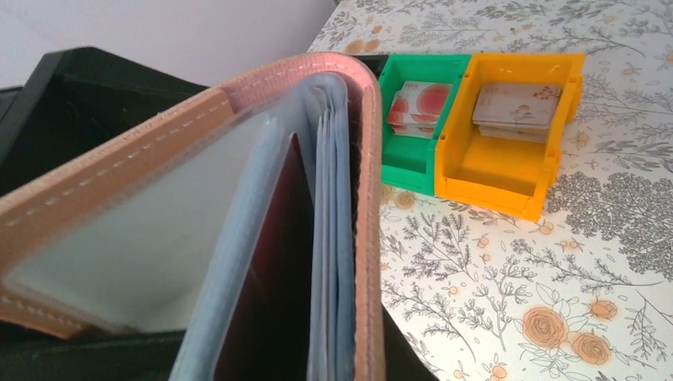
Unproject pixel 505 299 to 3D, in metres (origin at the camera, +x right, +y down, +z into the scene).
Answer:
(0.186, 0.117, 0.375)

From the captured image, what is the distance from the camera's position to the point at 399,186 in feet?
1.516

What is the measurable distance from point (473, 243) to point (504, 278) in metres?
0.052

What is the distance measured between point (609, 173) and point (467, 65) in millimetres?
201

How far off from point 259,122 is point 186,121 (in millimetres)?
15

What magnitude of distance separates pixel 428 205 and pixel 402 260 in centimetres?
8.2

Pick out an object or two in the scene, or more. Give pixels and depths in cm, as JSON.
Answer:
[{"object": "green bin", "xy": [409, 152], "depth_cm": 50.7}, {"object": "orange bin", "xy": [508, 152], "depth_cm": 43.4}]

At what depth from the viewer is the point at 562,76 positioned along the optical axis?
382 millimetres

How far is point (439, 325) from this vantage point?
1.307 feet

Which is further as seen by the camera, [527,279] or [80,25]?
[80,25]

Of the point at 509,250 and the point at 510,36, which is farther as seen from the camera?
the point at 510,36

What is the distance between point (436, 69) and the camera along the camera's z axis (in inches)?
18.28

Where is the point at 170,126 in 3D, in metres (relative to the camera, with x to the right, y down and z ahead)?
(-0.033, -0.013, 0.067)

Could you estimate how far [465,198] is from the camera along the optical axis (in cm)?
40.6

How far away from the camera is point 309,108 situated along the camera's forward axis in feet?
0.253

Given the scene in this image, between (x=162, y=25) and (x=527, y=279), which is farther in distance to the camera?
(x=162, y=25)

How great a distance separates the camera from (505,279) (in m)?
0.382

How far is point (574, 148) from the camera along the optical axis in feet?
1.310
